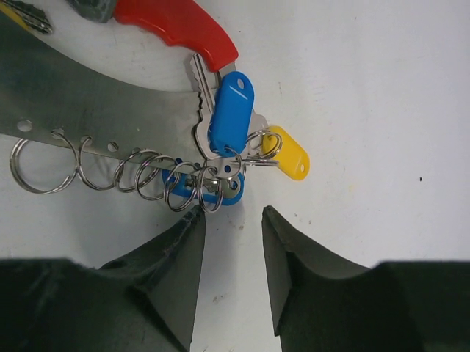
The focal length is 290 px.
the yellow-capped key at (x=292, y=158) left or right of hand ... Right
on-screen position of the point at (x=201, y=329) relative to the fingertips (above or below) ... Below
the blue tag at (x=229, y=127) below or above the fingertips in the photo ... Above
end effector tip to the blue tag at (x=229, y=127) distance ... 0.04 m
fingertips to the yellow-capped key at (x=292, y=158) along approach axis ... 0.05 m
